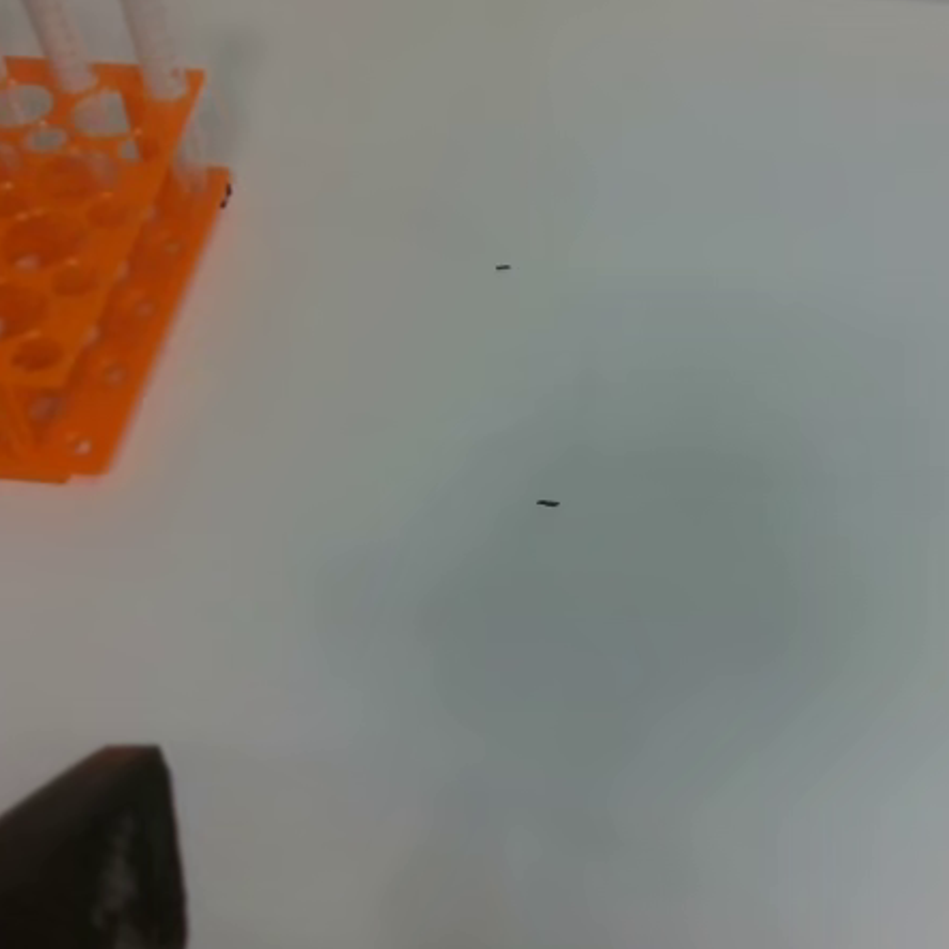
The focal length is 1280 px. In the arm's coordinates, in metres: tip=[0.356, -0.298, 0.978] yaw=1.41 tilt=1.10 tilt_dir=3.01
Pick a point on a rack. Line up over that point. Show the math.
Rack: at (43, 289)
Spot straight below the gripper: below the picture
Error right in the picture: about -0.196 m
Error up in the picture: about 0.272 m
Picture right, in the arm's axes = (cos(yaw), sin(yaw)) = (cos(1.41), sin(1.41)) = (0.160, 0.987)
Picture up, in the arm's axes = (-sin(yaw), cos(yaw)) = (-0.987, 0.160)
Move = error right * picture right + error up * picture up = -0.196 * (0.160, 0.987) + 0.272 * (-0.987, 0.160) = (-0.300, -0.150) m
Target = tip + move = (0.356, -0.298) + (-0.300, -0.150) = (0.056, -0.448) m
Length of the move = sqrt((-0.300)^2 + (-0.150)^2) = 0.335 m
Lined up before the move (within 0.02 m)? 0.335 >= 0.02, so no
